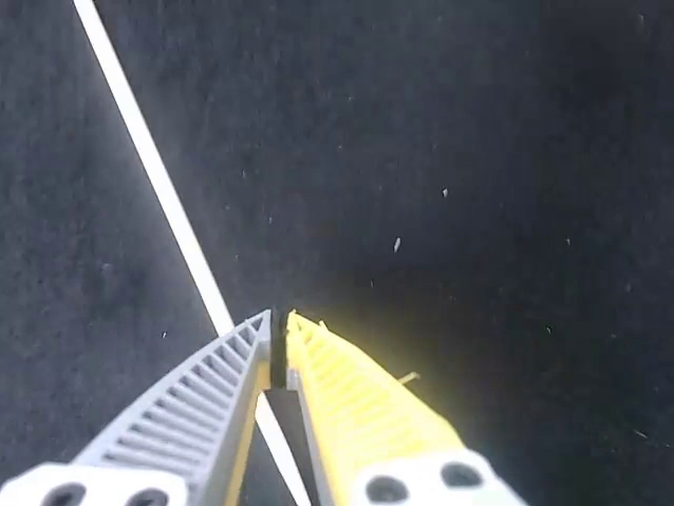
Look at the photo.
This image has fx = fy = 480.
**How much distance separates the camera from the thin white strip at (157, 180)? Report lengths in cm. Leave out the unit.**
16.8

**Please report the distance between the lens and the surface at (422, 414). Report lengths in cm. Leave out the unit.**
9.3

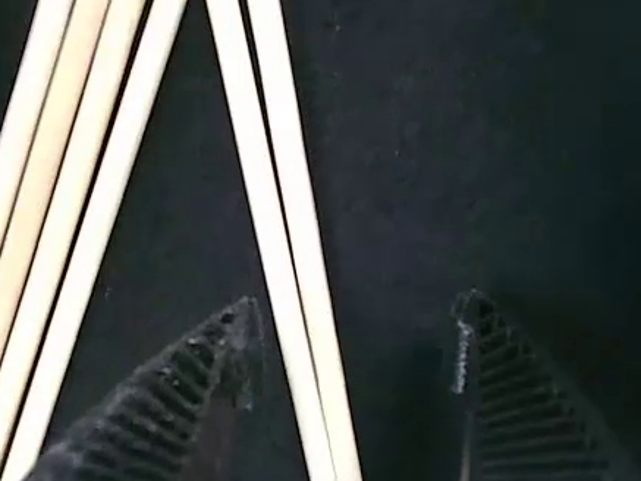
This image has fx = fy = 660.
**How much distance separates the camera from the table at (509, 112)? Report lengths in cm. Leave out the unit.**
13.4

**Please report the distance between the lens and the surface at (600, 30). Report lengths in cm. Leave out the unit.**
13.1

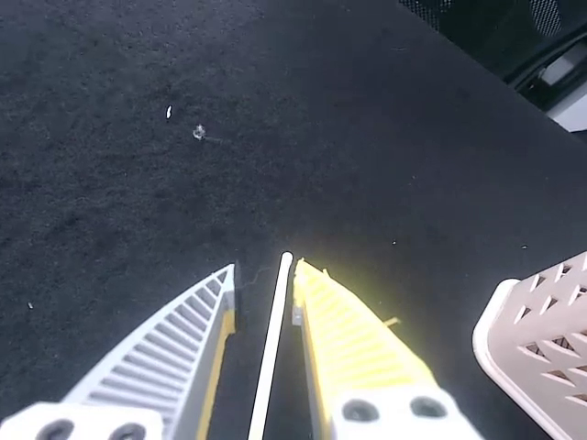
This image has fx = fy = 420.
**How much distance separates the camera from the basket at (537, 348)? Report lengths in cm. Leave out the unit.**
19.9

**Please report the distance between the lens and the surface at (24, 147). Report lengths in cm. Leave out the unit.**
19.5

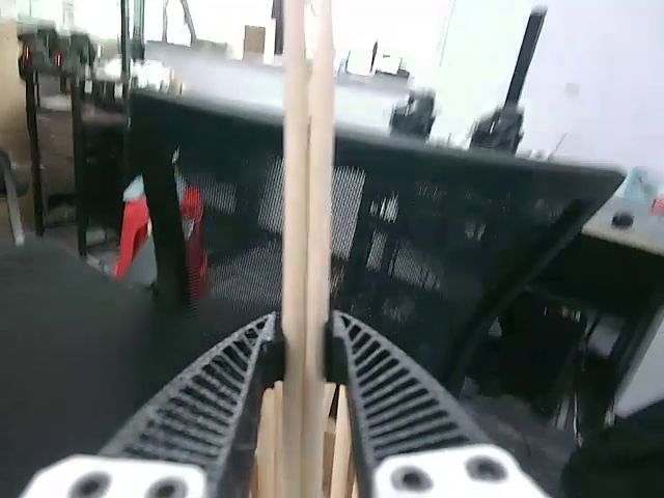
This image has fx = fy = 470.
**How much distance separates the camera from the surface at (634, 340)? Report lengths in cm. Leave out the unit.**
156.5

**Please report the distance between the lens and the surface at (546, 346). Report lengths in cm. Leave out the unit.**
162.8

